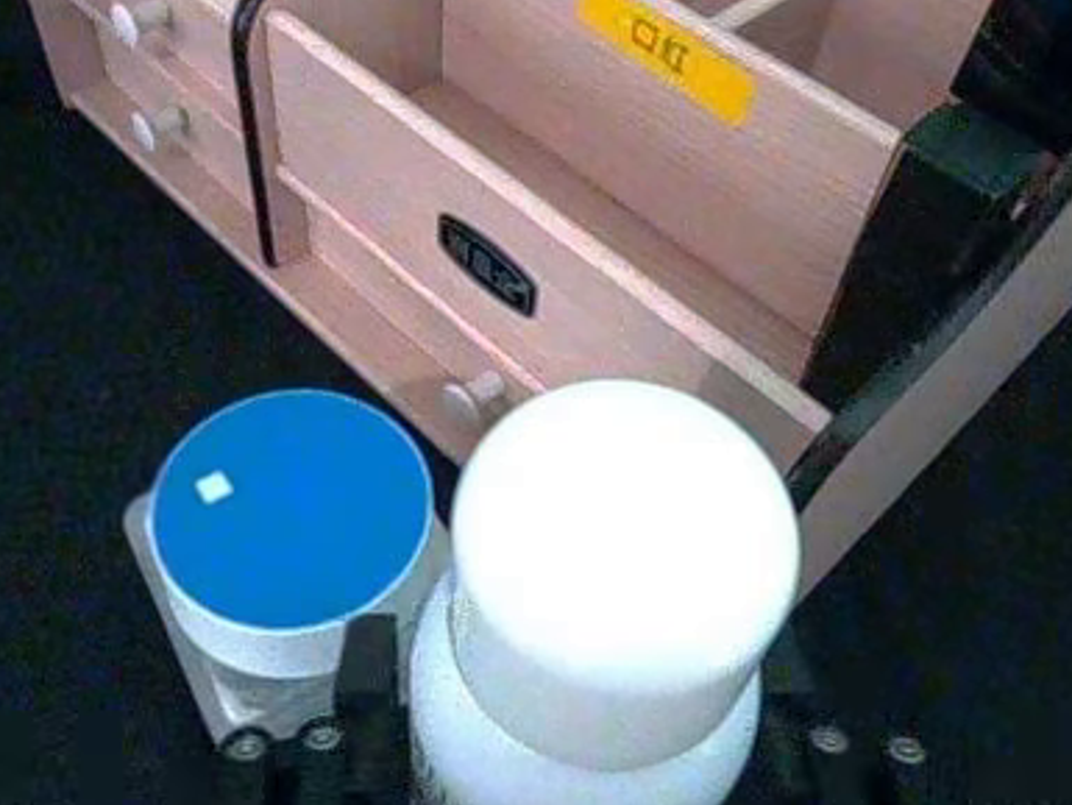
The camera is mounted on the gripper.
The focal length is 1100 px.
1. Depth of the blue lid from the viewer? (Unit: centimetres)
About 21.0 centimetres.
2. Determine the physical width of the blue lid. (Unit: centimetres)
About 5.2 centimetres.
